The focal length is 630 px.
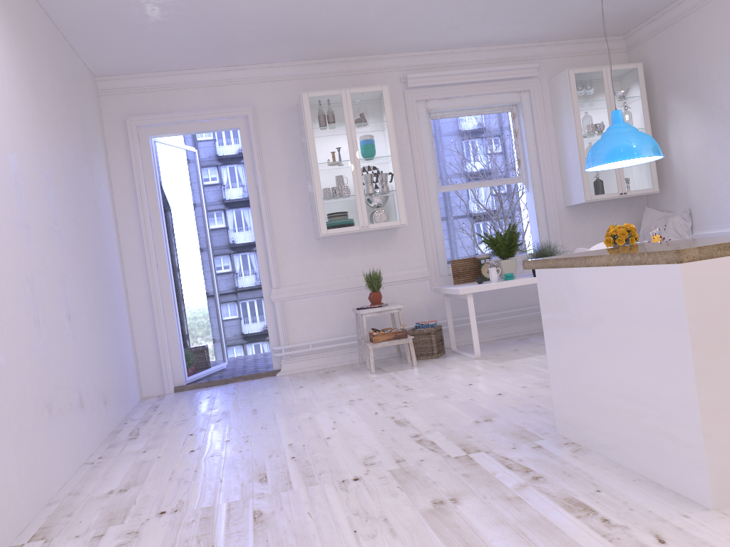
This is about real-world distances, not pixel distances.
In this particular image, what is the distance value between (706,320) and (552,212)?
4.64m

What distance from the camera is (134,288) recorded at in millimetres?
5778

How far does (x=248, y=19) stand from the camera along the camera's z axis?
4.89 metres

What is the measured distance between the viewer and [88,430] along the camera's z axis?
3.91 meters

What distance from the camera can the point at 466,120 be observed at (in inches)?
257

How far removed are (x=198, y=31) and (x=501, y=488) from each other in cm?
416

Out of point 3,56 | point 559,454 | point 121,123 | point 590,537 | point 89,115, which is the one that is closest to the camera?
point 590,537

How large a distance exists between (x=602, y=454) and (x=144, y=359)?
14.3ft

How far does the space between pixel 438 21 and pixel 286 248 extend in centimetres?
245

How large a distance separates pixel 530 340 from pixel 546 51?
2.99 meters

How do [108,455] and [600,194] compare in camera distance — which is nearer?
[108,455]

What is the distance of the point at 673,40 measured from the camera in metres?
6.01

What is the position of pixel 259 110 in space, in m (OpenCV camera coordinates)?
(-1.00, -1.55, 6.00)

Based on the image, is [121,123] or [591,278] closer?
[591,278]

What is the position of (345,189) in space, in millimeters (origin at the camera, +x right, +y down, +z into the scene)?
(-178, -761, 5740)

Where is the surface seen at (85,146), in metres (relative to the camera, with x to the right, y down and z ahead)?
(-2.18, -0.99, 4.91)

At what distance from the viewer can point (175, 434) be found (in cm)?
415

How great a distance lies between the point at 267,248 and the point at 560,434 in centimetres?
365

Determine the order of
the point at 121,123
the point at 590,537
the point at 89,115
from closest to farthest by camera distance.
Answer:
the point at 590,537
the point at 89,115
the point at 121,123

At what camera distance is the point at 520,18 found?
5.68 meters

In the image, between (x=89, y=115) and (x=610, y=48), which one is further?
(x=610, y=48)

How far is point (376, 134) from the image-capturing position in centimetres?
580

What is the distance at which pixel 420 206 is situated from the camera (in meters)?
6.26
